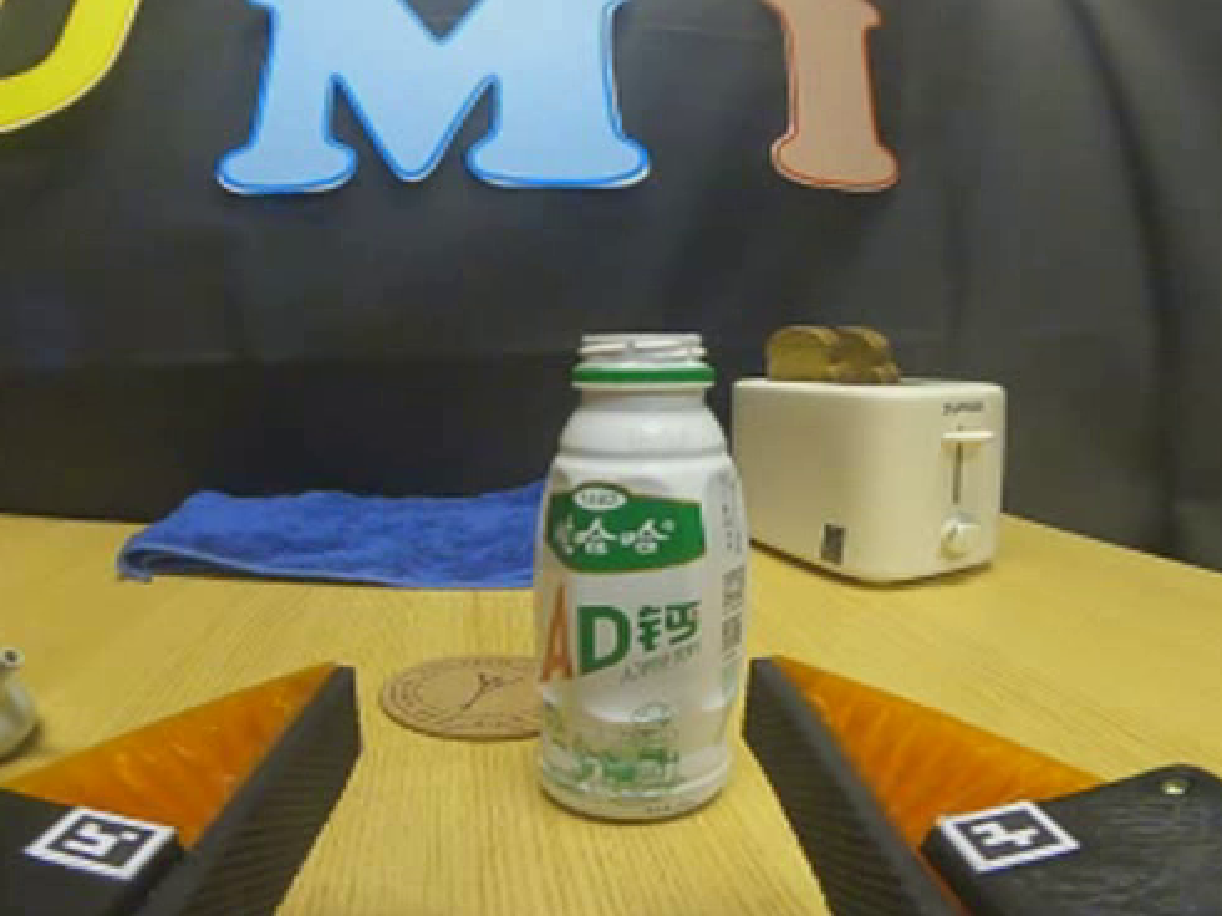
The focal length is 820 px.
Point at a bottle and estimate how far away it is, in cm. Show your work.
Location: (635, 551)
Edge pixels: (536, 577), (747, 577)
Span in pixels = 747 - 536 = 211 px
True span ~ 6.1 cm
Depth = focal length * true span / span in pixels = 820 * 6.1 / 211 = 23.7 cm
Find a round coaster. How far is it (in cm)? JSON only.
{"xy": [471, 695], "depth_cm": 32.7}
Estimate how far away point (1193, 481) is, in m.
0.626
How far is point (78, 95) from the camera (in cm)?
63.4
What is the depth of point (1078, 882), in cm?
6.0
